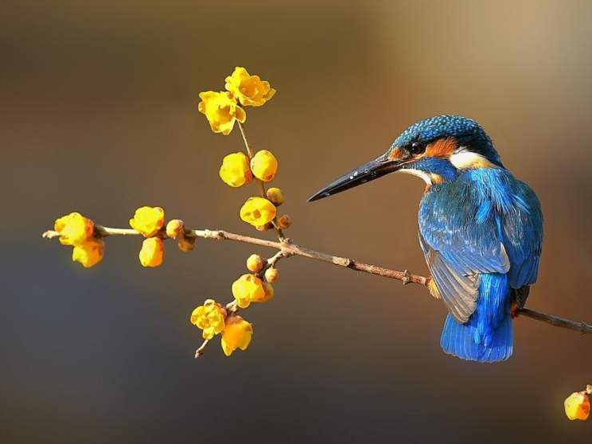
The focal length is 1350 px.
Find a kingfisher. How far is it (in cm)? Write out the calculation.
Pixel: (465, 229)
Edges: (426, 119), (510, 355)
Span in the image = √((510 - 426)² + (355 - 119)²) = 251 px
Actual span ≈ 10.3 cm
Depth = focal length × actual span / span in the image = 1350 × 10.3 / 251 = 55.4 cm
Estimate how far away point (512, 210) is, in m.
0.56
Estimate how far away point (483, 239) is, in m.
0.55
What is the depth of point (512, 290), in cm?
53.3
